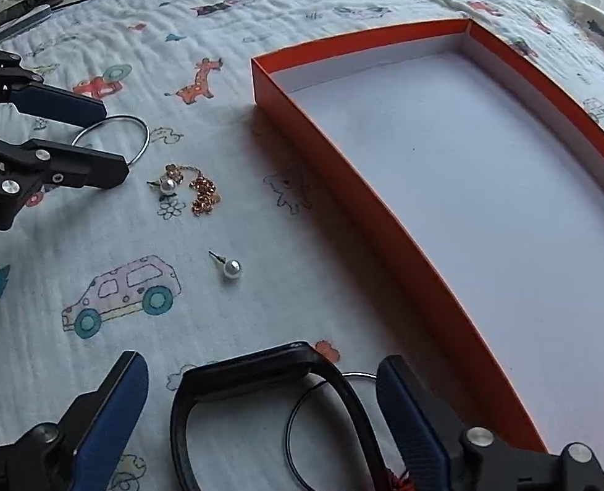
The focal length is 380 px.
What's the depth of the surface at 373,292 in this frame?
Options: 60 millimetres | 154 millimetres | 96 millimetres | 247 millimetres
154 millimetres
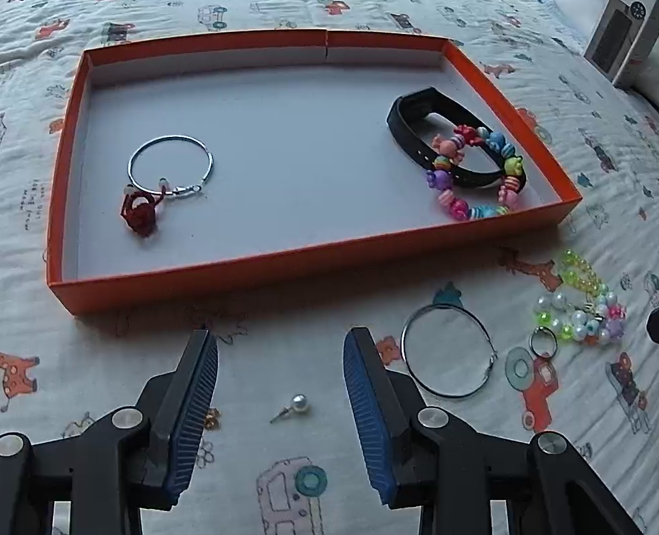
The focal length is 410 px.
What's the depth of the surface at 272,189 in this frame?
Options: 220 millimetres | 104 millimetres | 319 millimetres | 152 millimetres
220 millimetres
